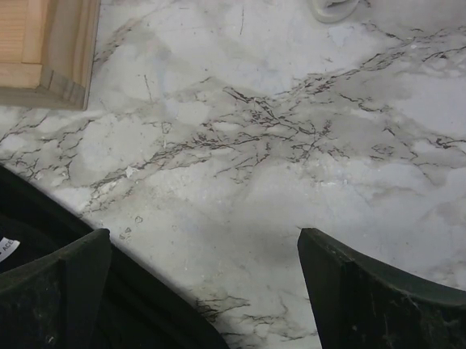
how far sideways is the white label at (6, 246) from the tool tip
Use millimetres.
154 mm left
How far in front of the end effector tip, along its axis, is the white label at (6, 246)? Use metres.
approx. 0.043 m
